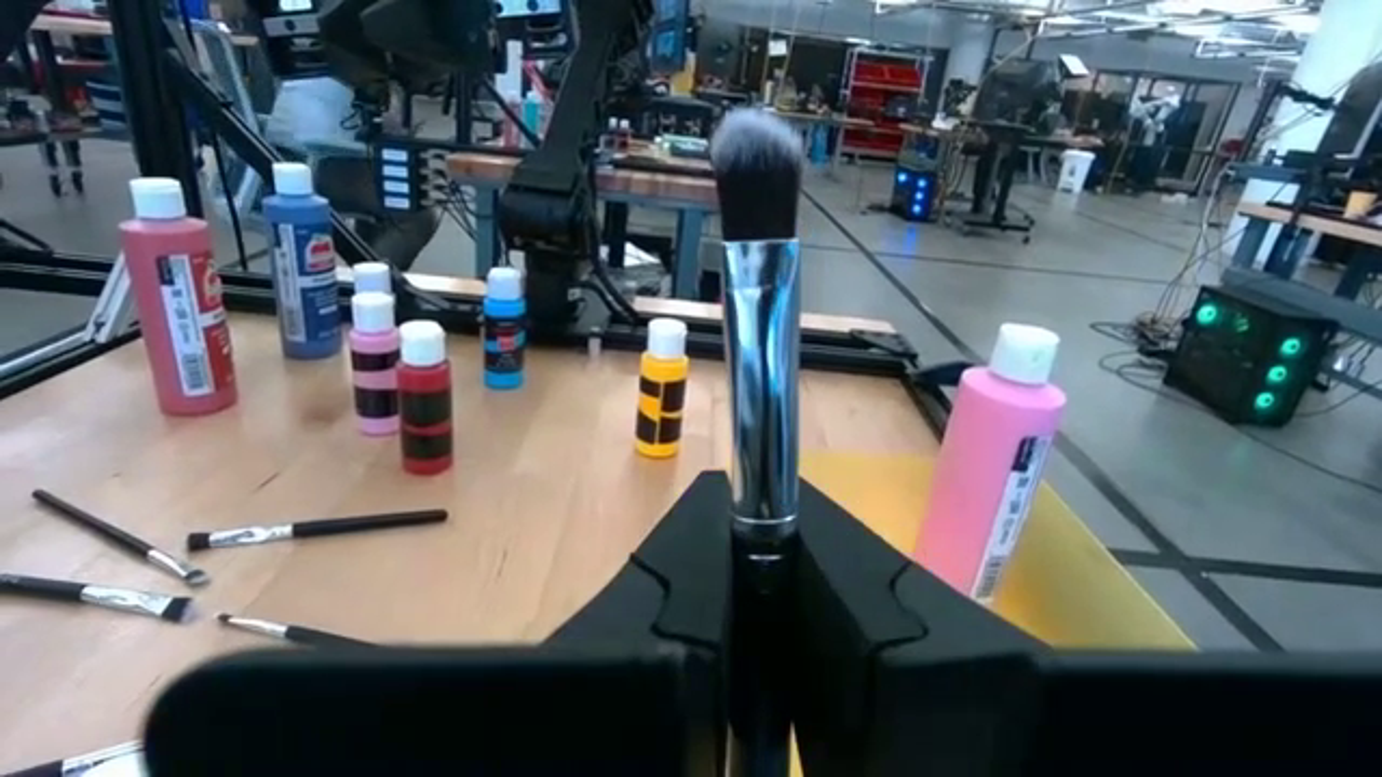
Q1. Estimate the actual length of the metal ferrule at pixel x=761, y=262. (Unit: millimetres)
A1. It's about 35 mm long.

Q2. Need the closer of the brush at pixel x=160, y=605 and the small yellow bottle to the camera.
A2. Pretty sure it's the brush.

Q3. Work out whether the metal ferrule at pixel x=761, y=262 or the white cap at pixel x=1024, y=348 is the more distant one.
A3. That's the white cap.

